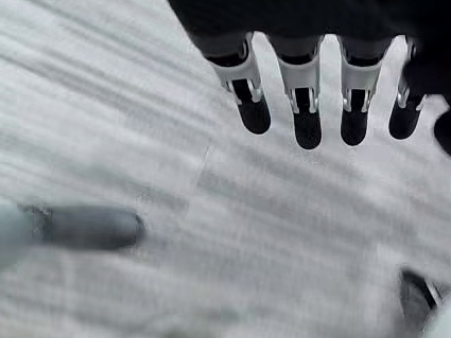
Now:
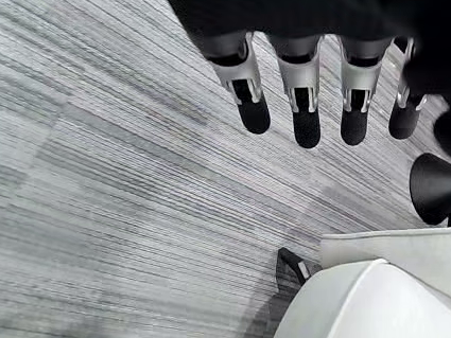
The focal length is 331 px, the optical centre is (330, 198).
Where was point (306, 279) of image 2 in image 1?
[438, 302]
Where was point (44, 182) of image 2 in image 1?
[202, 207]
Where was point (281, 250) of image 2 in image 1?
[404, 269]
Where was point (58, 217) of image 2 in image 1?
[213, 237]
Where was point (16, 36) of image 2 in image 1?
[176, 80]
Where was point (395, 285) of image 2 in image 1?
out of view
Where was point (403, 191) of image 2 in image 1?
out of view
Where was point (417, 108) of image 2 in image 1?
on the gripper
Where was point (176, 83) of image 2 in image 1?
hidden
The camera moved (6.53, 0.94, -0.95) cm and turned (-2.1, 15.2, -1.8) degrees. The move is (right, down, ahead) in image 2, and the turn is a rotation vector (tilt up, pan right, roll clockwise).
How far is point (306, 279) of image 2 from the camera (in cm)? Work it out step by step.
Match in image 1: (438, 302)
Lens distortion: small
Without the rotation = (438, 302) rotated by (2.1, -15.2, 1.8) degrees = (343, 286)
Shift in x = 343 - 306 = 37 px
Pixels from centre = 343 - 330 = 13 px
Depth = (focal length * move right - pixels from centre * move ahead) / shift = (331 * 6.53 - 13 * (-0.95)) / 37 = (2161.43 - (-12.35)) / 37 = 2173.78 / 37 = 58.8 cm
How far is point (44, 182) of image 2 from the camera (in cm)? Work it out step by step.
Match in image 1: (202, 207)
Lens distortion: small
Without the rotation = (202, 207) rotated by (2.1, -15.2, 1.8) degrees = (86, 189)
Shift in x = 86 - 44 = 42 px
Pixels from centre = 86 - 330 = -244 px
Depth = (focal length * move right - pixels from centre * move ahead) / shift = (331 * 6.53 - (-244) * (-0.95)) / 42 = (2161.43 - 231.8) / 42 = 1929.63 / 42 = 45.9 cm
